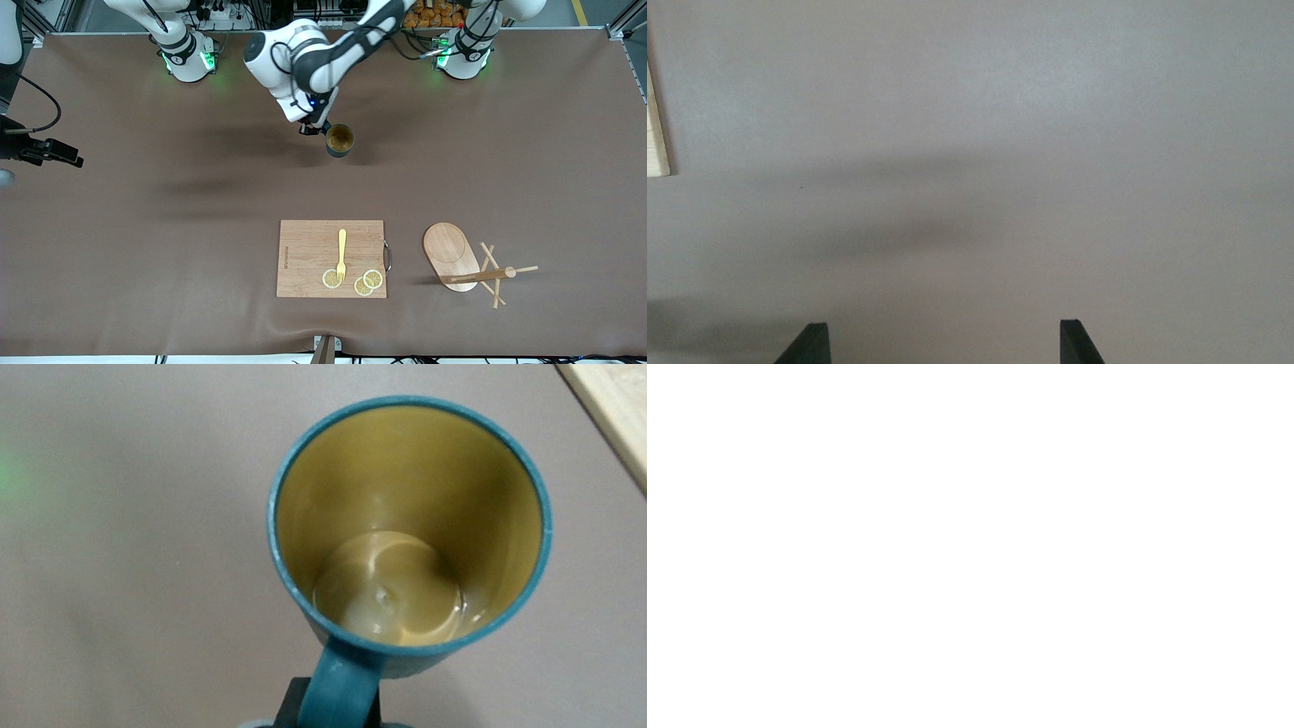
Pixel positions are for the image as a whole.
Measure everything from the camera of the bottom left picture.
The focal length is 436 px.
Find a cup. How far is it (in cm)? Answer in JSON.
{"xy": [407, 524], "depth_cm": 17.7}
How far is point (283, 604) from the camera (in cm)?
35.3
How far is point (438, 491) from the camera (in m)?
0.152
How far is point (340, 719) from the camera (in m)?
0.116
